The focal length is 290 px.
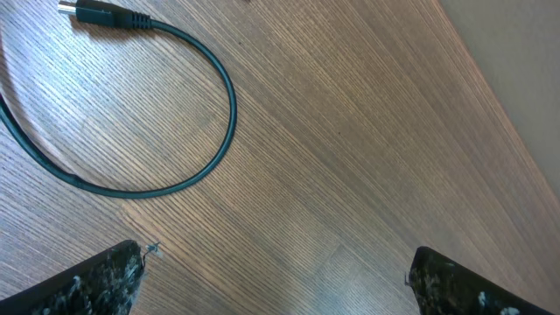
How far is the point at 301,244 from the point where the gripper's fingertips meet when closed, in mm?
165

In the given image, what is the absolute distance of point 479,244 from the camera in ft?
1.142

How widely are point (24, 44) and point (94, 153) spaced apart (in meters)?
0.079

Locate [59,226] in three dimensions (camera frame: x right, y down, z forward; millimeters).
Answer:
(-145, 45, 185)

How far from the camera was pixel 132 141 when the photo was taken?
0.664ft

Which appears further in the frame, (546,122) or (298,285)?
(546,122)

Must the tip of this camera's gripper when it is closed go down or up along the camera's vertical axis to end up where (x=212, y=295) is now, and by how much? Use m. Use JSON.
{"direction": "down", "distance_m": 0.074}

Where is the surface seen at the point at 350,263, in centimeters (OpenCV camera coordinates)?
(6.8, 10.2, 27.3)

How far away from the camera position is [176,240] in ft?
0.698

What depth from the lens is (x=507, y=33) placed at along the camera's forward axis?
1.004 ft

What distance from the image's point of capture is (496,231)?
36.0cm

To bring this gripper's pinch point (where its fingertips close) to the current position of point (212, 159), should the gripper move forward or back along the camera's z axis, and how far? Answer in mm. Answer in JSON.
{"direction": "forward", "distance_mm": 128}

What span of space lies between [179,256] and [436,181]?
0.277 m

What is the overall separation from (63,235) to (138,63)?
128 mm

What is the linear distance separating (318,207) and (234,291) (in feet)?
0.330

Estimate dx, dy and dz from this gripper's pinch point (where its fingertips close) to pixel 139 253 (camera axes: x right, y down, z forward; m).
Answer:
(-0.047, -0.001, 0.001)

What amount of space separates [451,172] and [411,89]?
0.111m

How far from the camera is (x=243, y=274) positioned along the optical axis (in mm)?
232

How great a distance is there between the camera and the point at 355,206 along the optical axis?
276mm

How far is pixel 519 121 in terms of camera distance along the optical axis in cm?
37.2

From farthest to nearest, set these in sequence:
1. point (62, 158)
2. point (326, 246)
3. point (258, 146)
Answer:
point (326, 246) → point (258, 146) → point (62, 158)

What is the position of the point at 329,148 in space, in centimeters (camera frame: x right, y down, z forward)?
(4.6, -0.9, 26.5)

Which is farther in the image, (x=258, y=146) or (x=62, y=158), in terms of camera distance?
(x=258, y=146)

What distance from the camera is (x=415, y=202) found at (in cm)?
30.6

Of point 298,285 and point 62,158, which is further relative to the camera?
point 298,285

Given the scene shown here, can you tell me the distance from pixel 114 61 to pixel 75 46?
24 mm

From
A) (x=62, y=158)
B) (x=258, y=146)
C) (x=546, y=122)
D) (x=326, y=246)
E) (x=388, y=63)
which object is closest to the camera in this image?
(x=62, y=158)
